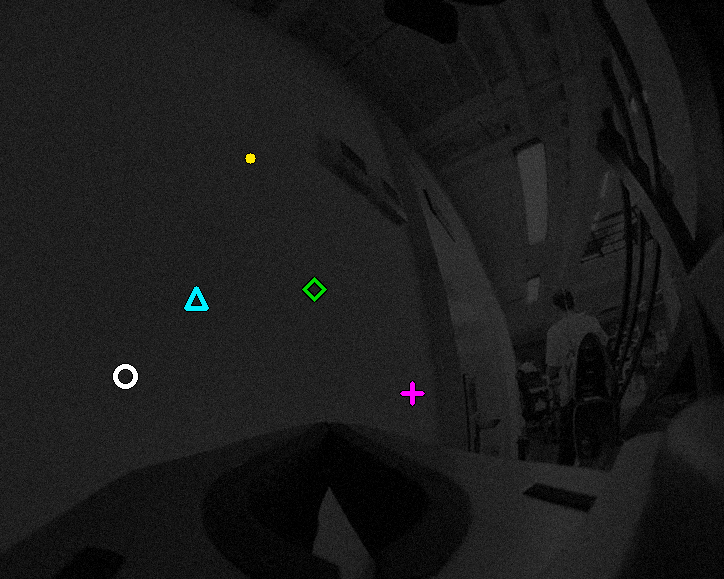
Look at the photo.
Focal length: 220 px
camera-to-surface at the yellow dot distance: 187 millimetres
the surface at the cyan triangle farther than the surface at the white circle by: 45 millimetres
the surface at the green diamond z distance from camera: 195 millimetres
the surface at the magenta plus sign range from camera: 279 millimetres
